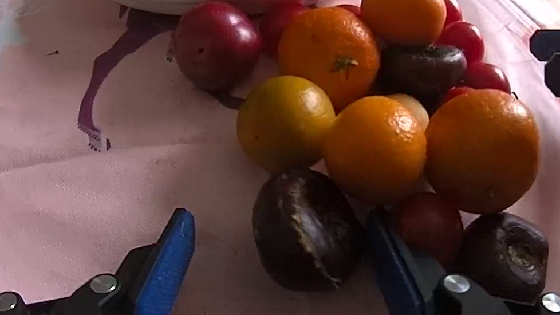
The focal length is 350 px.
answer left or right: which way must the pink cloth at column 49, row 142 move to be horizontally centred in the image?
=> Right
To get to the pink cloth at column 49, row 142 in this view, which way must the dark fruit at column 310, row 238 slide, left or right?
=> Left
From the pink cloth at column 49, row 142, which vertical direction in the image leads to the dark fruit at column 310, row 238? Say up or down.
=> Down
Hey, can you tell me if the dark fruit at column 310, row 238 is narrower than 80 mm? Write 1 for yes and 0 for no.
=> 1
